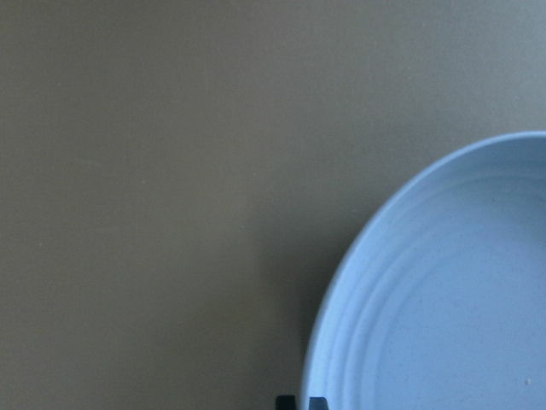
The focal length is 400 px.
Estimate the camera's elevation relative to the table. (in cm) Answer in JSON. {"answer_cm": 17.5}
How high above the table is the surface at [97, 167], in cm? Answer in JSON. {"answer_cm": 0.0}
